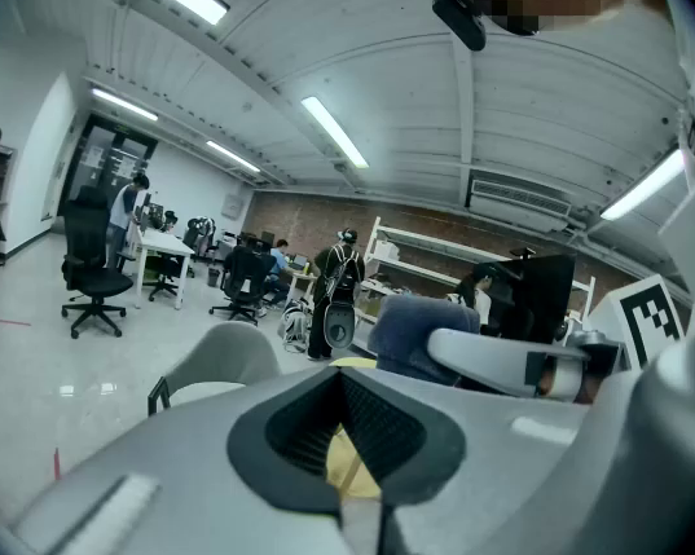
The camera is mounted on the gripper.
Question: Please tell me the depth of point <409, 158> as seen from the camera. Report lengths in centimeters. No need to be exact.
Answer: 212 centimeters.

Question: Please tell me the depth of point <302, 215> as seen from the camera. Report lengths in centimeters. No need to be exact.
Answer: 419 centimeters.

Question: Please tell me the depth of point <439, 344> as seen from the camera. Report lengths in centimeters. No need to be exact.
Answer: 13 centimeters.

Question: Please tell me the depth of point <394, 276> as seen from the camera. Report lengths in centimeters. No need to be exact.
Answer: 305 centimeters.

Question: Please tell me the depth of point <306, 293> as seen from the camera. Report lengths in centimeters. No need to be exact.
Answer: 366 centimeters.

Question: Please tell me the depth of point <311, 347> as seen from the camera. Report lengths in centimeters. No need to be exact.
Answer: 212 centimeters.

